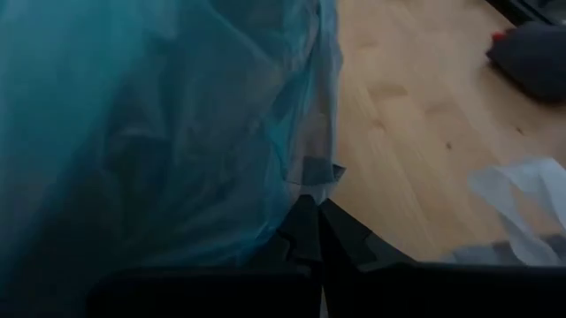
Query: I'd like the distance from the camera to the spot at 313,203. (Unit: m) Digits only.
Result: 0.098
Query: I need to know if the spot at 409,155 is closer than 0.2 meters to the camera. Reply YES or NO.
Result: NO
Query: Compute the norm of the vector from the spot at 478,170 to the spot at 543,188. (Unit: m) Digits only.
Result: 0.050
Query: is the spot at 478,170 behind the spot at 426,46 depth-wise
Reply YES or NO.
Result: NO
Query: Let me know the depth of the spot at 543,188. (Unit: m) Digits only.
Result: 0.247
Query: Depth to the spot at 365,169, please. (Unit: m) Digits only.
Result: 0.287
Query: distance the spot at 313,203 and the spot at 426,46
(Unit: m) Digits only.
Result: 0.362
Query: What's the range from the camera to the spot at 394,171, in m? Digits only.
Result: 0.280
